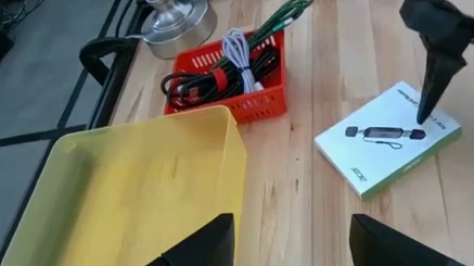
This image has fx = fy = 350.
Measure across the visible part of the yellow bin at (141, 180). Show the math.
Physical size ≈ 26.4 cm
Edge pixels: (20, 223), (243, 180)
Size in the image = sqrt((243 - 20)^2 + (223 - 180)^2) = 227 px
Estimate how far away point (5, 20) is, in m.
3.257
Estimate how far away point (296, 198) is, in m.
0.370
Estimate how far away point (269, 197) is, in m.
0.382
